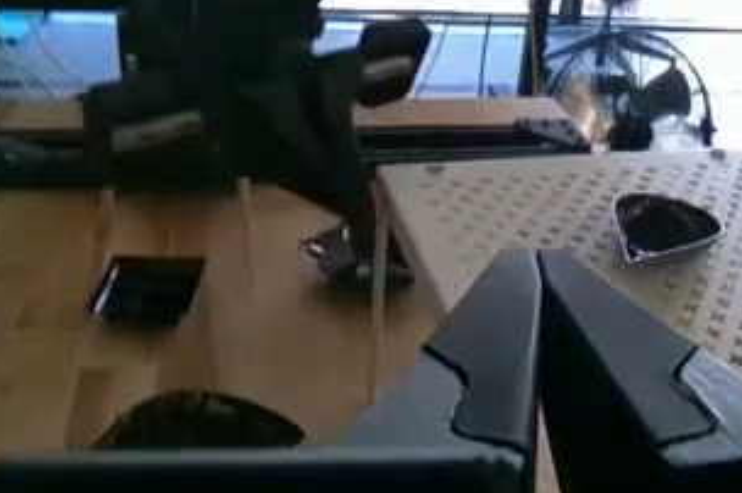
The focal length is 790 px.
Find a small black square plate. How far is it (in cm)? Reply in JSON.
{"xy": [142, 298], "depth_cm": 50.9}
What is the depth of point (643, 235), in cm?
35.0
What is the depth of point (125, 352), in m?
0.475
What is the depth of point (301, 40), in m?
0.388
